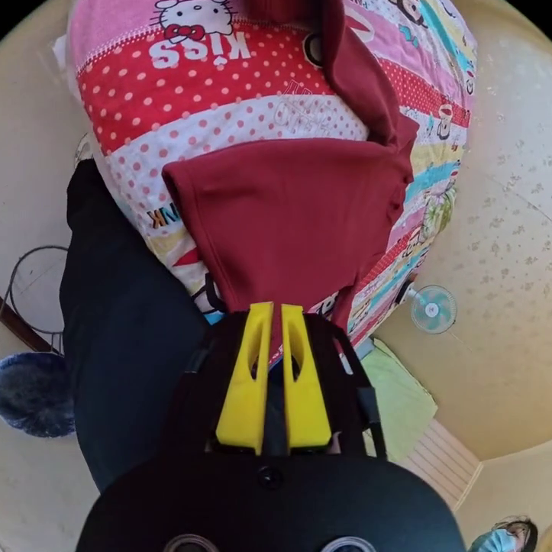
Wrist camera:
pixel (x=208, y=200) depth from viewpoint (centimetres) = 19.2
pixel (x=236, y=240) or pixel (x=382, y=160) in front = pixel (x=236, y=240)
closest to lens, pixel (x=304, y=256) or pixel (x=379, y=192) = pixel (x=304, y=256)
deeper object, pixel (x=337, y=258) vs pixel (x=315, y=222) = pixel (x=337, y=258)
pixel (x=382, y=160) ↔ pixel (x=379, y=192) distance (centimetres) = 9.5
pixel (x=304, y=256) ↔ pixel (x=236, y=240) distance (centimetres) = 16.6
